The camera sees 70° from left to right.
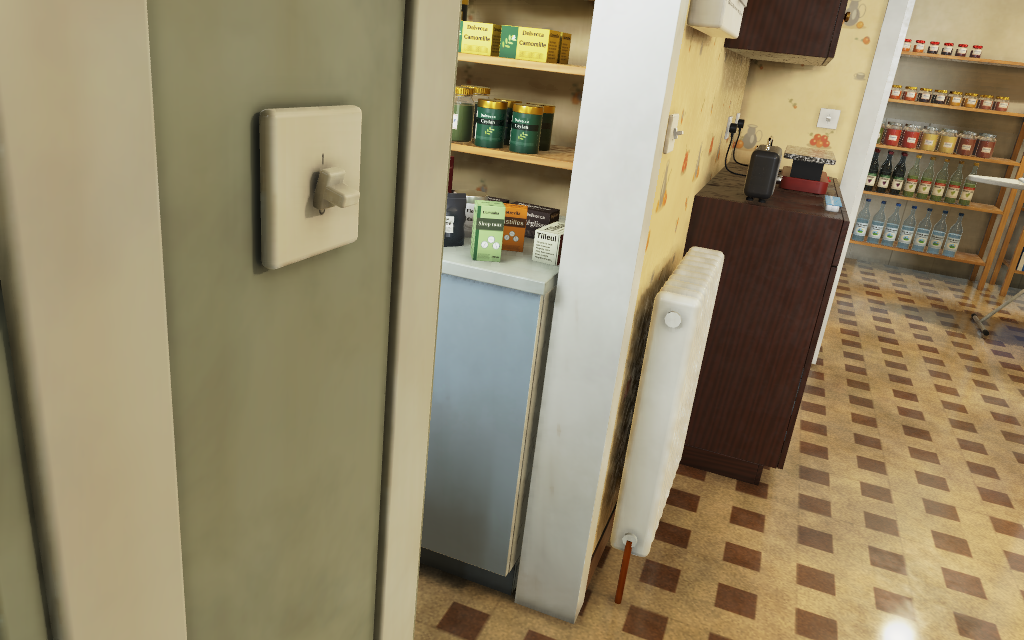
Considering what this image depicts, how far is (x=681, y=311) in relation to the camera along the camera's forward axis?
5.154 feet

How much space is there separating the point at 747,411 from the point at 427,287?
2.035 m

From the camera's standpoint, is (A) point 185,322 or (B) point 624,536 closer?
(A) point 185,322

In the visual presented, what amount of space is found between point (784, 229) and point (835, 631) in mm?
1111

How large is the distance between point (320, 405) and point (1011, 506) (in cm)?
279.8

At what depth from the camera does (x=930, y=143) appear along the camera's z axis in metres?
5.169

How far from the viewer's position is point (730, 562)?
204.2 centimetres

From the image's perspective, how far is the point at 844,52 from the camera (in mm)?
2962

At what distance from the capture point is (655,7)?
1291mm

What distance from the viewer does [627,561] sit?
1.792m

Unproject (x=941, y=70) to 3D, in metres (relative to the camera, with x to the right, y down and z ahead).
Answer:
(3.122, -1.814, 5.278)

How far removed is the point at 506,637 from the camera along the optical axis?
169.4cm

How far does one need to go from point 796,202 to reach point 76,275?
2345 mm

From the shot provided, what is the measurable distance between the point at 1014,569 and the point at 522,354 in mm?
1723

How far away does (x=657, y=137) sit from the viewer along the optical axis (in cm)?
135.5

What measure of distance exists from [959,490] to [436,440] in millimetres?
1978

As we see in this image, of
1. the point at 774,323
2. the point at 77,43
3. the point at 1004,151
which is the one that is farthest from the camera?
the point at 1004,151

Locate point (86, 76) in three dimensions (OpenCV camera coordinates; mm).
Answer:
(-149, -85, 254)

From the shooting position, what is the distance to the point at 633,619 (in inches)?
70.57

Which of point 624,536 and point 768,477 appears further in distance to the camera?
point 768,477

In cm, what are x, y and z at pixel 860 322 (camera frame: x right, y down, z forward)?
(205.2, 1.5, 427.5)

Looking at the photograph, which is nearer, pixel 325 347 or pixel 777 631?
pixel 325 347

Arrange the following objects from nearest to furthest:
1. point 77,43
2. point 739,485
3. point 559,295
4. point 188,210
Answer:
point 77,43 < point 188,210 < point 559,295 < point 739,485
